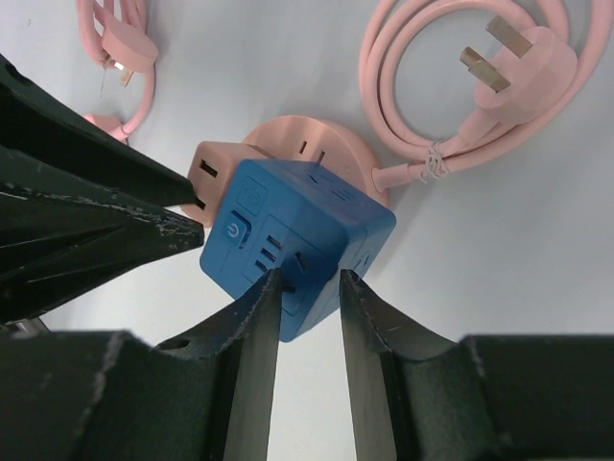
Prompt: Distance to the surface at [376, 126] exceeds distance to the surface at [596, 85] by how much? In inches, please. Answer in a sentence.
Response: Compared with the surface at [596, 85], the surface at [376, 126] is farther from the lens by 1.8 in.

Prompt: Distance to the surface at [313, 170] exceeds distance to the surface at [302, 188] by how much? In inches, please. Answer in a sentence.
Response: Compared with the surface at [302, 188], the surface at [313, 170] is farther from the lens by 1.2 in.

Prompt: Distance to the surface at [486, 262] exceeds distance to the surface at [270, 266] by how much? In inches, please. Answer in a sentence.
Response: Compared with the surface at [270, 266], the surface at [486, 262] is farther from the lens by 1.4 in.

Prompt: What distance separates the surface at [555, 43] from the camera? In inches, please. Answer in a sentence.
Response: The range from the camera to the surface at [555, 43] is 5.9 in.

